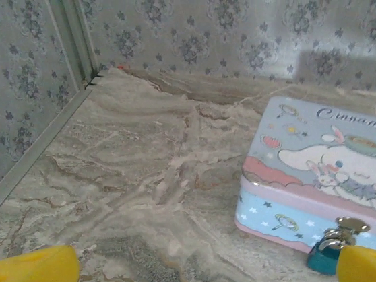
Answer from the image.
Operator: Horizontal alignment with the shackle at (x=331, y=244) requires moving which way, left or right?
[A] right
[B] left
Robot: [A] right
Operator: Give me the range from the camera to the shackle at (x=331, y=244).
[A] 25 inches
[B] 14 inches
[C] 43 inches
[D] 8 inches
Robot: [D] 8 inches
